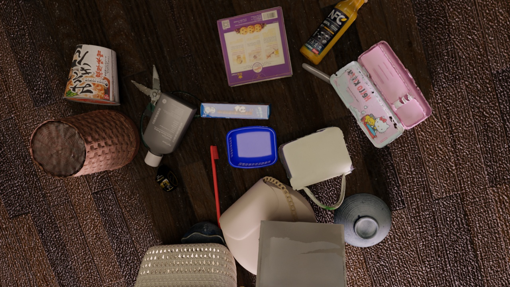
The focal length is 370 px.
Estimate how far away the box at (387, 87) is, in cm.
81.8
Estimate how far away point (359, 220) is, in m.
0.828
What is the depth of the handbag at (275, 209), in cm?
85.9
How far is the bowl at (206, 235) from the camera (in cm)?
89.7
